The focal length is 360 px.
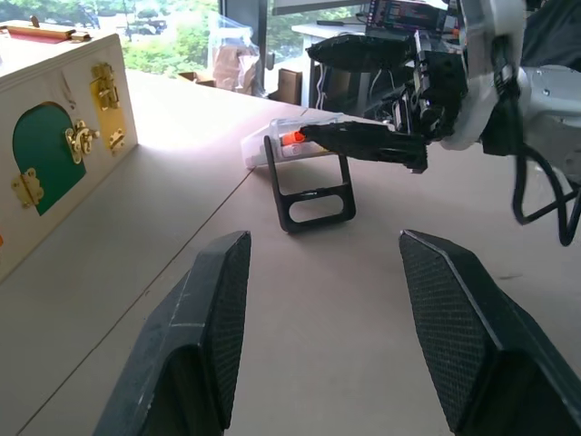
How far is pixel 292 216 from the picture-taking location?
35.6 cm

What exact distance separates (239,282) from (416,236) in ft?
0.16

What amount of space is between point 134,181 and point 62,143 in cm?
8.3

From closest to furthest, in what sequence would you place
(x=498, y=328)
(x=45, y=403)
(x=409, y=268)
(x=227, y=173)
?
(x=498, y=328)
(x=409, y=268)
(x=45, y=403)
(x=227, y=173)

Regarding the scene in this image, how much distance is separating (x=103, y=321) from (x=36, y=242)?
0.362 feet

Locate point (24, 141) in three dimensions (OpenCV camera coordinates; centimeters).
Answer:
(-20.3, -6.0, 26.6)

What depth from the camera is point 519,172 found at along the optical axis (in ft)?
0.78

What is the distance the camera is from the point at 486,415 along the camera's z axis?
0.212 feet

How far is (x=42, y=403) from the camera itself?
19.8 centimetres

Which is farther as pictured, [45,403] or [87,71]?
[87,71]

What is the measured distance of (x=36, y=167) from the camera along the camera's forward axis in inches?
11.08

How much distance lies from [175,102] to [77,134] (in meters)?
0.26

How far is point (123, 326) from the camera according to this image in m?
0.24

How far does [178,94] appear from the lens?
0.59 metres

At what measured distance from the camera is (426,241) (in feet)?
0.29

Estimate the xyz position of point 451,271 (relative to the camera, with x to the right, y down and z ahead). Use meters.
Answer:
(0.032, 0.010, 0.073)

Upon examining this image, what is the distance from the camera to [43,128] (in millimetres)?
281

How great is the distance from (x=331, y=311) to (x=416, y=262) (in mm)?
176

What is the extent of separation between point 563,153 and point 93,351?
0.33 m

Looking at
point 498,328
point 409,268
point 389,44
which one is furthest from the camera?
point 389,44

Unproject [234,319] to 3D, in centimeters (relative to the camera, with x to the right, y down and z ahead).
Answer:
(-1.3, 2.1, 7.7)

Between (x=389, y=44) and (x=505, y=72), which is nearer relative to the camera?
(x=505, y=72)

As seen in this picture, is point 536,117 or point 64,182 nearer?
point 536,117
